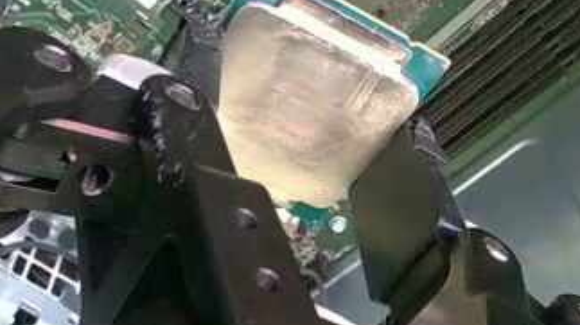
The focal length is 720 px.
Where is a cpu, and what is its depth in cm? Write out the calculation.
Location: (302, 90)
Endpoints: (221, 51), (383, 141)
Apparent span = √((383 - 221)² + (141 - 51)²) = 185 px
Physical span ≈ 3.9 cm
Depth = focal length × physical span / apparent span = 720 × 3.9 / 185 = 15.2 cm
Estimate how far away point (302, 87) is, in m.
0.14
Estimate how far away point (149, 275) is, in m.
0.09
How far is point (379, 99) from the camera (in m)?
0.14
